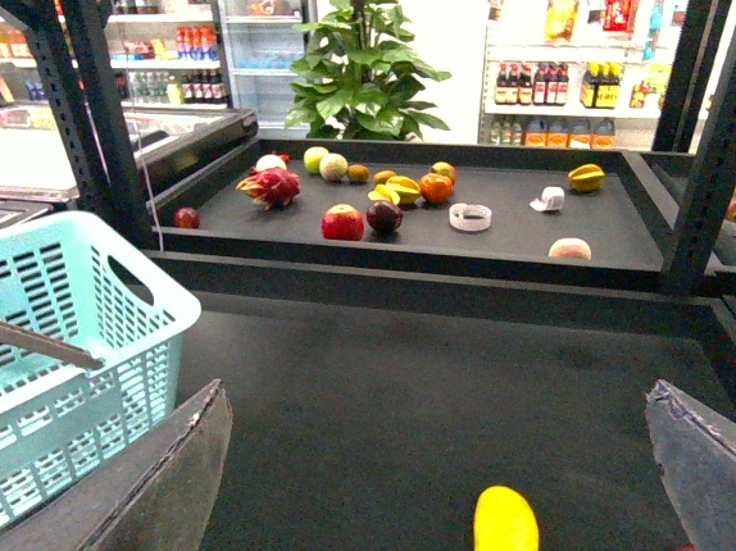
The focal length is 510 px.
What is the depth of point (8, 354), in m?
0.632
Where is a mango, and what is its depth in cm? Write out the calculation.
Pixel: (505, 536)
Edges: (473, 532), (539, 532)
Span in the image = 539 - 473 = 66 px
Physical span: about 6.5 cm
Distance from the camera = focal length * physical span / span in the image = 510 * 6.5 / 66 = 50.2 cm
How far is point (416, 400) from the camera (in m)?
0.707
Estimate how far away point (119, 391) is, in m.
0.469
